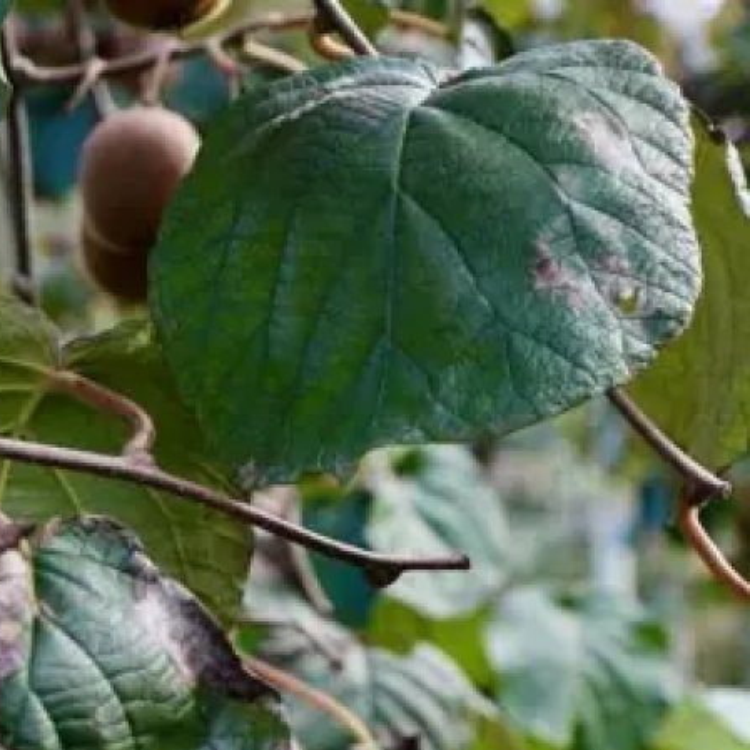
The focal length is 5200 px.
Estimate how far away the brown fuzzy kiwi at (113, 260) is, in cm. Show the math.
Edge pixels: (83, 225), (144, 302)
Real span ≈ 3.2 cm
Span in pixels = √((144 - 83)² + (302 - 225)²) = 98 px
Depth = focal length · real span / span in pixels = 5200 · 3.2 / 98 = 169.8 cm
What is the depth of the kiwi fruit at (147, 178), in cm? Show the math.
Edge pixels: (169, 109), (101, 239)
Real span ≈ 4.6 cm
Span in pixels = √((169 - 101)² + (239 - 109)²) = 147 px
Depth = focal length · real span / span in pixels = 5200 · 4.6 / 147 = 162.7 cm
